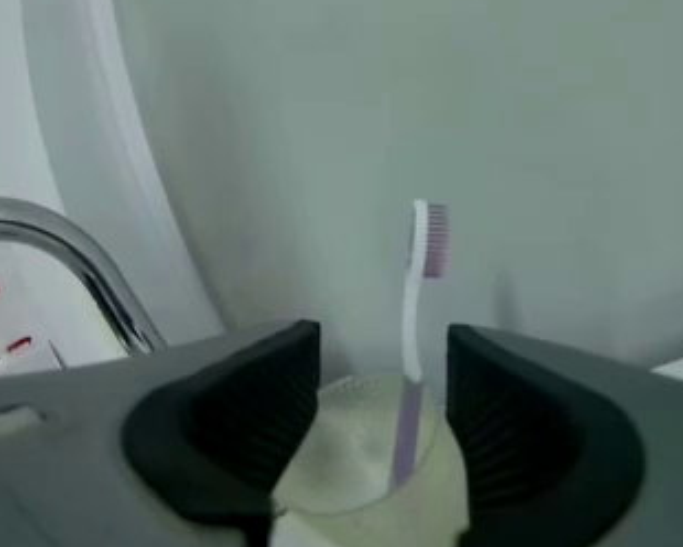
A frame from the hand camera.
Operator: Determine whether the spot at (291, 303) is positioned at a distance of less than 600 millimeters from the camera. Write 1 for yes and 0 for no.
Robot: 1
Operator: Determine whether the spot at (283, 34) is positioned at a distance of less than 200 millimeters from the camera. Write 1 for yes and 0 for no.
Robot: 0
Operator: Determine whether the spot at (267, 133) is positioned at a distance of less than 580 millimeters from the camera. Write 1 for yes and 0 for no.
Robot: 1
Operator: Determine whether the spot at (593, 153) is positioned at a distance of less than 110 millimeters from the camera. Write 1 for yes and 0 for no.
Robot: 0
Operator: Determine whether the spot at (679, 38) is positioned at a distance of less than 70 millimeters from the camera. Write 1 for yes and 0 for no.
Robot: 0
